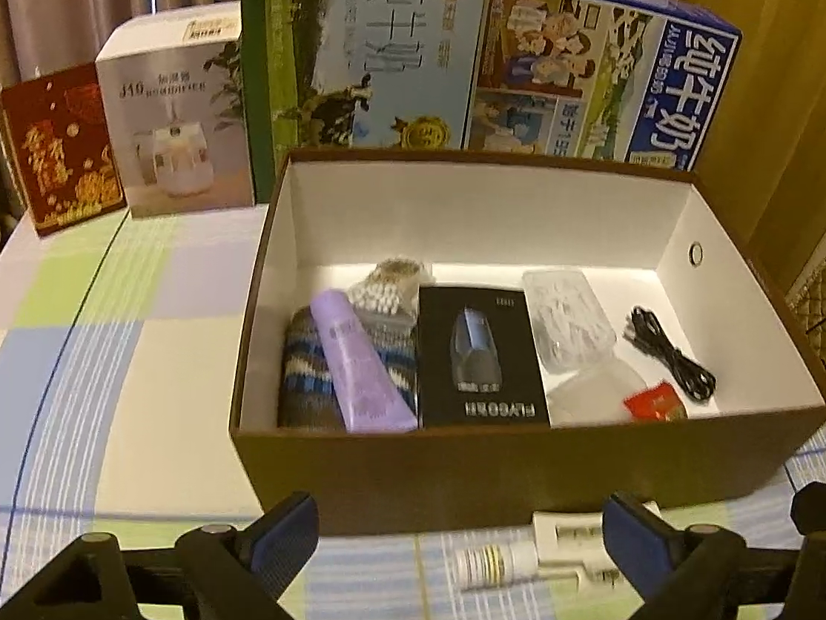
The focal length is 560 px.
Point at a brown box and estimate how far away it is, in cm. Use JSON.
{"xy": [486, 219], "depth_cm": 44.5}
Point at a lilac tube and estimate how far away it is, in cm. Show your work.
Position in the image: (371, 403)
Endpoints: (332, 381), (377, 354)
Size in pixels = sqrt((377 - 332)^2 + (381 - 354)^2) = 52 px
Real size: about 3.5 cm
Depth = focal length * real size / size in pixels = 560 * 3.5 / 52 = 37.7 cm
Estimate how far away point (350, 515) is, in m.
0.296
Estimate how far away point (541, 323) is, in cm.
42.2
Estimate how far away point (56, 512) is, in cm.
29.3
